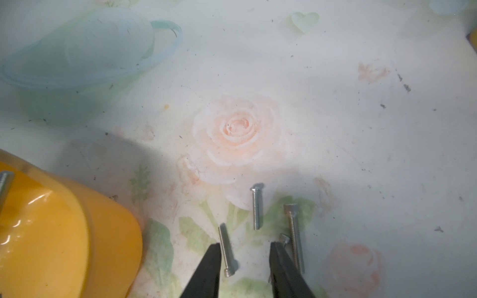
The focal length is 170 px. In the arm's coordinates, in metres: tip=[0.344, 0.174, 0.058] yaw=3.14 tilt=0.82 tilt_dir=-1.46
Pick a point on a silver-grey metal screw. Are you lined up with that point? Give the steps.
Silver-grey metal screw: at (229, 271)
Spot straight below the gripper: (249, 240)
Error right in the image ≈ -0.016 m
Error up in the image ≈ -0.021 m
Image right, in the arm's axes = (cos(yaw), sin(yaw)) = (cos(3.14), sin(3.14)) = (-1.000, 0.002)
Image up, in the arm's axes = (-sin(yaw), cos(yaw)) = (-0.002, -1.000)
Move = error right × image right + error up × image up = -0.016 × (-1.000, 0.002) + (-0.021) × (-0.002, -1.000) = (0.016, 0.021) m
New position = tip + move = (0.344, 0.174) + (0.016, 0.021) = (0.360, 0.195) m
Distance to move = √(0.016² + 0.021²) = 0.026 m
Lined up (within 0.02 m)? 0.026 ≥ 0.02, so no
